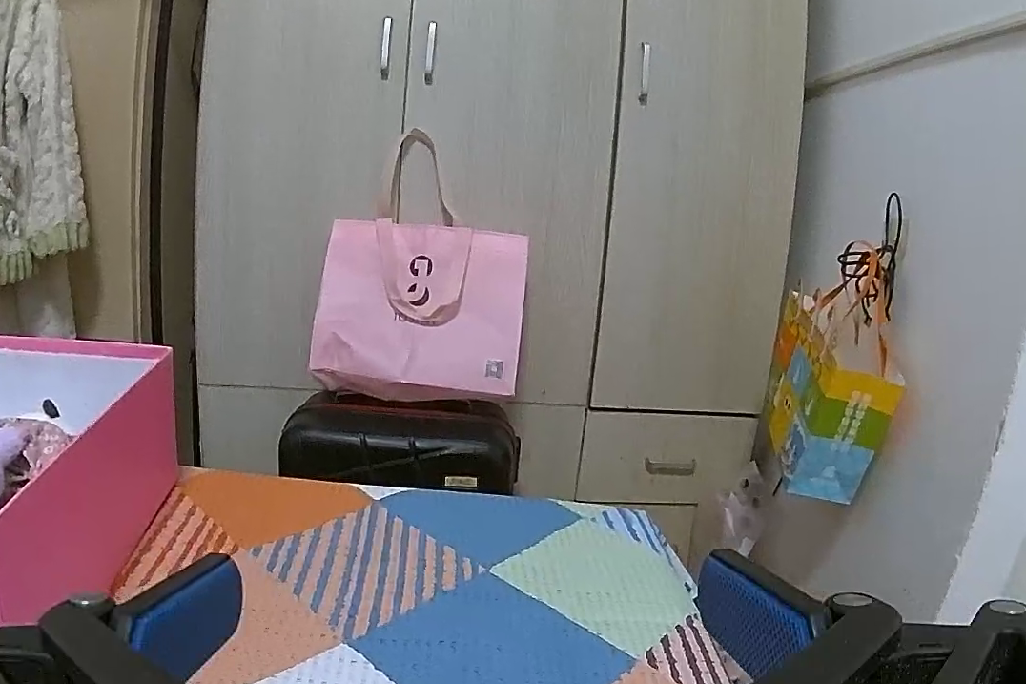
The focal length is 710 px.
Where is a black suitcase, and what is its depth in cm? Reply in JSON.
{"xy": [399, 448], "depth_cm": 103.6}
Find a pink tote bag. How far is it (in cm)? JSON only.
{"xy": [422, 310], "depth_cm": 107.9}
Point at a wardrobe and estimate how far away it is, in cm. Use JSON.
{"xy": [508, 72], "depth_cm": 108.1}
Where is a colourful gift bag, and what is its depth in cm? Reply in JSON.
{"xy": [832, 405], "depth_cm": 82.2}
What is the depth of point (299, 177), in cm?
112.2
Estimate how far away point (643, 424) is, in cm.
128.6
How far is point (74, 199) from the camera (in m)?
1.101
